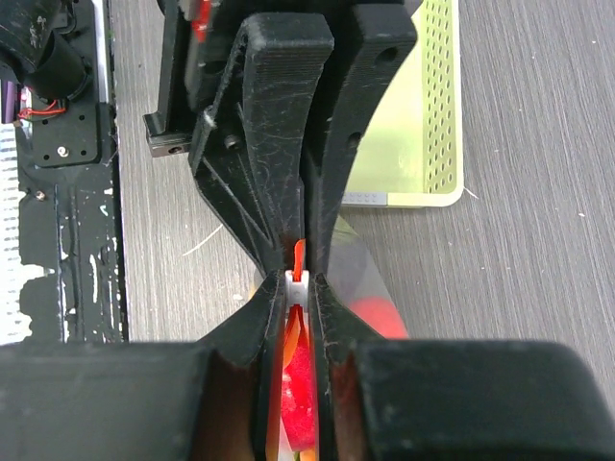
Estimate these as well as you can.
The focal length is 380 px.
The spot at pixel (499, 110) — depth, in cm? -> 41.6 cm
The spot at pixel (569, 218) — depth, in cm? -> 40.0 cm
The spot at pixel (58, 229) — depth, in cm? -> 39.7 cm
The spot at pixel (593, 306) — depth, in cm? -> 38.9 cm
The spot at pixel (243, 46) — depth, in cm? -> 9.5 cm
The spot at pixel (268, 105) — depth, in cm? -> 10.5 cm
